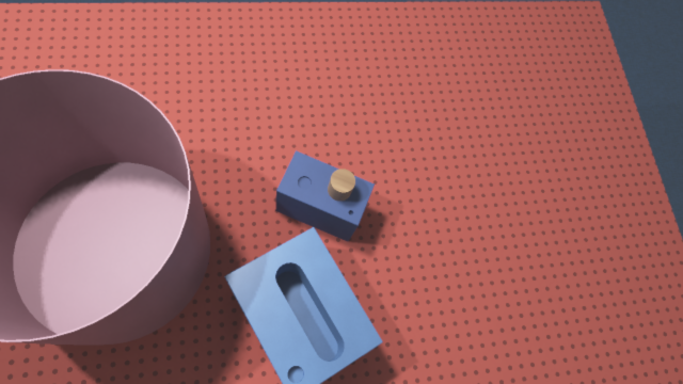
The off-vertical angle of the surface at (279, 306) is 90°.
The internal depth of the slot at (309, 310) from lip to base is 41 mm.
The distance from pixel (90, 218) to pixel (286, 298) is 202 mm.
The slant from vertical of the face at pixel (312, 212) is 0°.
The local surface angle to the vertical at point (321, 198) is 90°.
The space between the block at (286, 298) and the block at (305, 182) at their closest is 19 mm.
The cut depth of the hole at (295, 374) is 8 mm.
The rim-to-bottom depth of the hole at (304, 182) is 3 mm.
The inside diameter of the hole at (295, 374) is 13 mm.
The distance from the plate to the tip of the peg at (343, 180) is 24 mm.
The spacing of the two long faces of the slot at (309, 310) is 24 mm.
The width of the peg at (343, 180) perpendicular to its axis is 22 mm.
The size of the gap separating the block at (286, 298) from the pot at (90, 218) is 25 mm.
